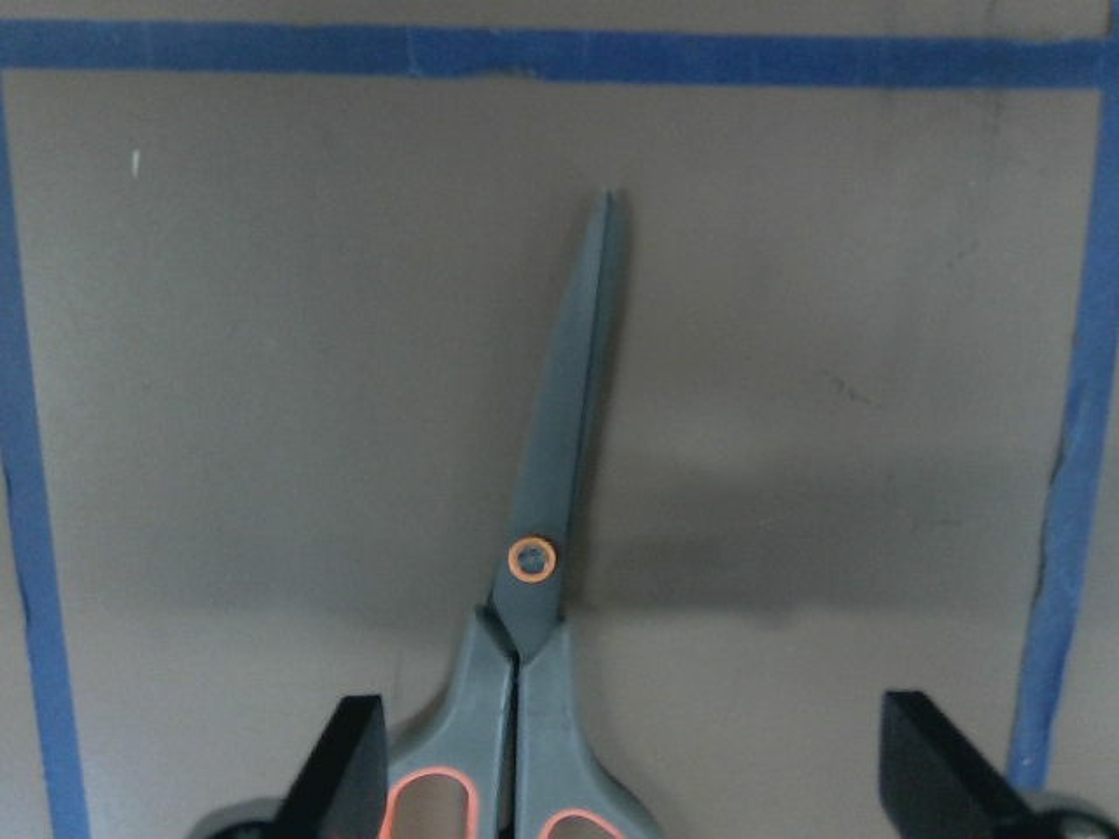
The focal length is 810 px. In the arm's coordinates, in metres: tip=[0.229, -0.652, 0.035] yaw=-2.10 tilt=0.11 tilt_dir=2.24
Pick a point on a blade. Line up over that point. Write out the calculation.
Blade: at (527, 607)
Going straight down, the gripper lands at: (621, 632)
Offset right in the image ≈ -0.022 m
Offset up in the image ≈ 0.009 m
Image right, in the arm's axes = (cos(yaw), sin(yaw)) = (cos(-2.10), sin(-2.10)) = (-0.505, -0.863)
Image up, in the arm's axes = (-sin(yaw), cos(yaw)) = (0.863, -0.505)
Move = offset right × image right + offset up × image up = -0.022 × (-0.505, -0.863) + 0.009 × (0.863, -0.505) = (0.019, 0.014) m
Target = tip + move = (0.229, -0.652) + (0.019, 0.014) = (0.248, -0.638) m
Distance to move = √(0.019² + 0.014²) = 0.024 m
Lined up already (within 0.02 m)? 0.024 ≥ 0.02, so no
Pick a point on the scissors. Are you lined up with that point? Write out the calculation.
Scissors: at (502, 729)
Going straight down, the gripper lands at: (621, 632)
Offset right in the image ≈ -0.028 m
Offset up in the image ≈ -0.021 m
Image right, in the arm's axes = (cos(yaw), sin(yaw)) = (cos(-2.10), sin(-2.10)) = (-0.505, -0.863)
Image up, in the arm's axes = (-sin(yaw), cos(yaw)) = (0.863, -0.505)
Move = offset right × image right + offset up × image up = -0.028 × (-0.505, -0.863) + (-0.021) × (0.863, -0.505) = (-0.004, 0.035) m
Target = tip + move = (0.229, -0.652) + (-0.004, 0.035) = (0.225, -0.617) m
Distance to move = √((-0.004)² + 0.035²) = 0.035 m
Lined up (within 0.02 m)? 0.035 ≥ 0.02, so no
